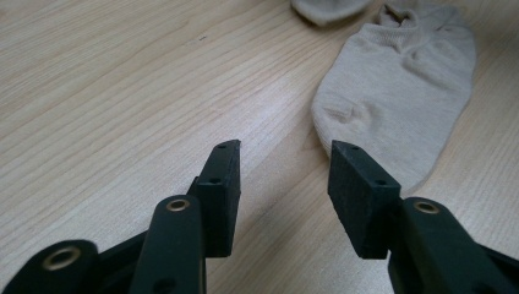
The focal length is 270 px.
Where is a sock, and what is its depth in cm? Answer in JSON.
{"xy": [393, 94], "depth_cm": 17.1}
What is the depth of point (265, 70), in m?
0.175
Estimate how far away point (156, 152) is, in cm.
14.2
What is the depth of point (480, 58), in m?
0.194
